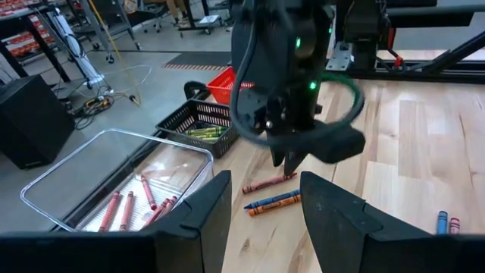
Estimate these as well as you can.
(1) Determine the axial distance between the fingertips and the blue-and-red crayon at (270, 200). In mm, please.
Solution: 213 mm.
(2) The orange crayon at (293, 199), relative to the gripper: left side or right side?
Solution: Right.
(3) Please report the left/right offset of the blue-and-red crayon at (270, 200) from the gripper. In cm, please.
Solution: Right: 2.7 cm.
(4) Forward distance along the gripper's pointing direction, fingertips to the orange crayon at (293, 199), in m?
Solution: 0.210 m.
